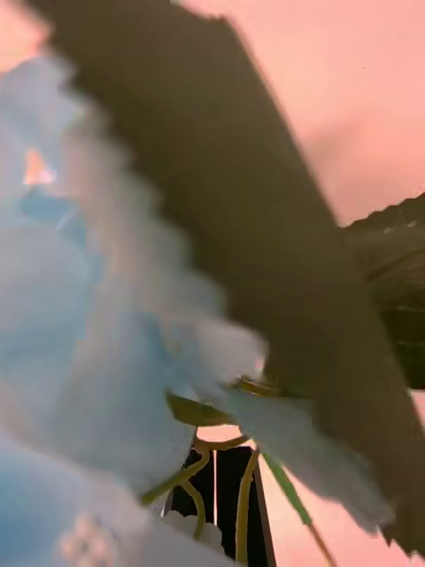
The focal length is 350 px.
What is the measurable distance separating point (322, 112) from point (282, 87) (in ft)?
0.068

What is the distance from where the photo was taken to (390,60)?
5.42 inches

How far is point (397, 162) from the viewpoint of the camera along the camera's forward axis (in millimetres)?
151

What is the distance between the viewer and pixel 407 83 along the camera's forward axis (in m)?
0.139

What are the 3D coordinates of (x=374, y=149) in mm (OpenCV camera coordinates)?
(73, -59, 151)

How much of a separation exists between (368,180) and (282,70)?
61 mm

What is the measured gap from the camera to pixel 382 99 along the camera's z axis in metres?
0.143

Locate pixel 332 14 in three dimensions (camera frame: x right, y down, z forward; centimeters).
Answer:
(4.9, -10.7, 13.6)

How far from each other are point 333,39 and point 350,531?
11.97 inches

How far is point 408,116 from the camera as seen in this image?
0.144m

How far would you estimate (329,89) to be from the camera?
14.6cm

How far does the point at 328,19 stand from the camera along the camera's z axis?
13.7 centimetres

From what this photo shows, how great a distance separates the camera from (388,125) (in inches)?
5.77

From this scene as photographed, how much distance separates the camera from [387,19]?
13.3cm

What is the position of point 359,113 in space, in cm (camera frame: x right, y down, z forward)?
(6.5, -7.3, 14.7)
